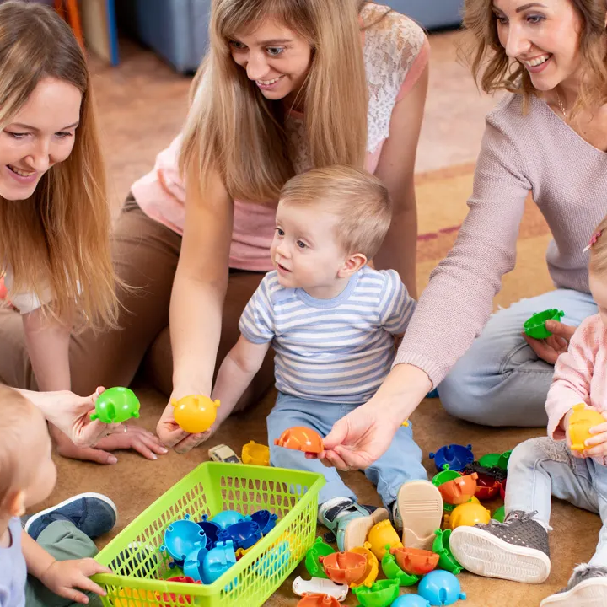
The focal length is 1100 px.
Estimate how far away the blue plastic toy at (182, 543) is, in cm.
157.1
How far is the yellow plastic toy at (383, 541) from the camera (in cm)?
161.9
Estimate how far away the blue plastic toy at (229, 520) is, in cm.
163.9
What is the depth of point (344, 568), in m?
1.54
